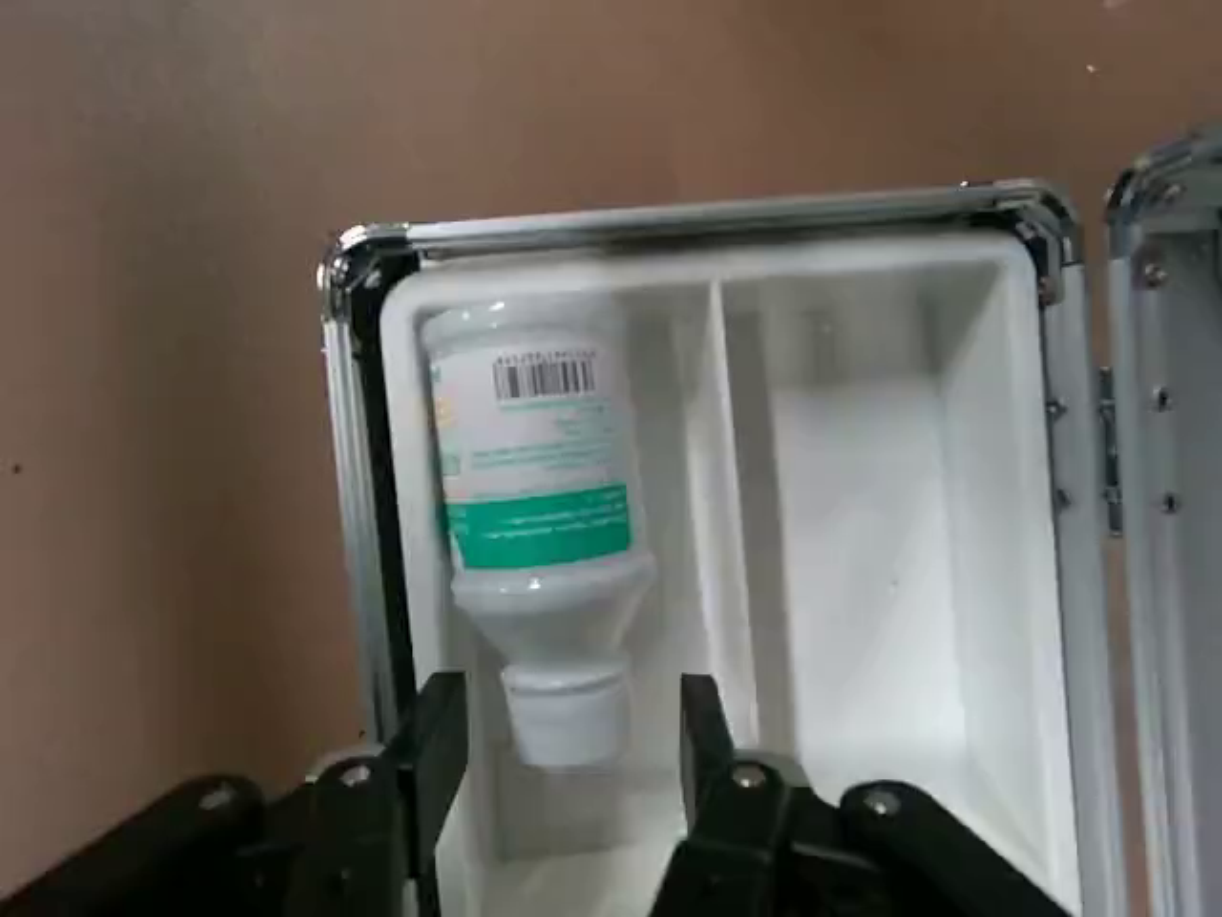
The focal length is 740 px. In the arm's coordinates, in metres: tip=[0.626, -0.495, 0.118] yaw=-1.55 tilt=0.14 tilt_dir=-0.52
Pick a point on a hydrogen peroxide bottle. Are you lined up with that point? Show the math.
Hydrogen peroxide bottle: at (543, 459)
Spot straight below the gripper: (575, 707)
Error right in the picture ≈ -0.006 m
Error up in the picture ≈ 0.052 m
Picture right, in the arm's axes = (cos(yaw), sin(yaw)) = (cos(-1.55), sin(-1.55)) = (0.021, -1.000)
Picture up, in the arm's axes = (-sin(yaw), cos(yaw)) = (1.000, 0.021)
Move = error right · picture right + error up · picture up = -0.006 · (0.021, -1.000) + 0.052 · (1.000, 0.021) = (0.052, 0.007) m
Goal = tip + move = (0.626, -0.495) + (0.052, 0.007) = (0.678, -0.488) m
Distance to move = √(0.052² + 0.007²) = 0.052 m
Lined up (within 0.02 m)? 0.052 ≥ 0.02, so no
